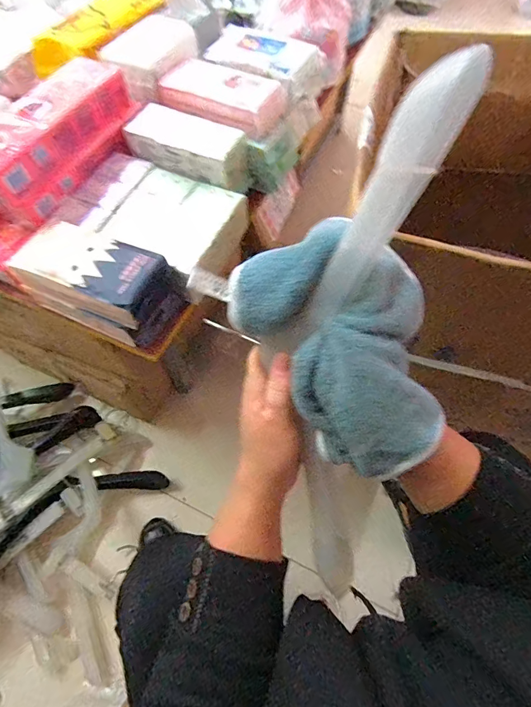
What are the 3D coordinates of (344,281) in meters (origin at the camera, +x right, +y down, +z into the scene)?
(0.054, -0.049, 0.262)

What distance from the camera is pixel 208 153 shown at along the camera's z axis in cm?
54.2

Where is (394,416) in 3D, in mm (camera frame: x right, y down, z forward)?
(92, 45, 274)

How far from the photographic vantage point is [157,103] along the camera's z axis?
595 mm

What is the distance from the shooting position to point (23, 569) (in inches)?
29.61

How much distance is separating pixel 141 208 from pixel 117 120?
0.533 feet

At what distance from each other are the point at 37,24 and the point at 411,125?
84.2cm

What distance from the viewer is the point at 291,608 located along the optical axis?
326 millimetres

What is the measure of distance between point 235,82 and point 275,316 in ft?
1.57

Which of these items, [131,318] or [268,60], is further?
[268,60]

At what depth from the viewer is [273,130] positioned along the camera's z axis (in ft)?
1.92

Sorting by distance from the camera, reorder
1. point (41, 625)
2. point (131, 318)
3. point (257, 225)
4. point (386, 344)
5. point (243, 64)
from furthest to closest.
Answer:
1. point (257, 225)
2. point (41, 625)
3. point (243, 64)
4. point (131, 318)
5. point (386, 344)

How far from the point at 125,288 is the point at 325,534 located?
0.55 m

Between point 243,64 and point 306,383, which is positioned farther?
point 243,64

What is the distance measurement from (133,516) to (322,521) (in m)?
0.41

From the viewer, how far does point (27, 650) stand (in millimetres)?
716

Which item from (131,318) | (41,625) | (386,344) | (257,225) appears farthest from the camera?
(257,225)

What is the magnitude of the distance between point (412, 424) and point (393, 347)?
57 mm

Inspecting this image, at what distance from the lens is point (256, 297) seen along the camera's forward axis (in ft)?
0.95

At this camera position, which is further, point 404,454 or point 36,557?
point 36,557

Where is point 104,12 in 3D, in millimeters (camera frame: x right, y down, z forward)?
(-264, -562, 631)

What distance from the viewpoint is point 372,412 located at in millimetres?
275

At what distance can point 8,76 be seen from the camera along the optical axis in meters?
0.63
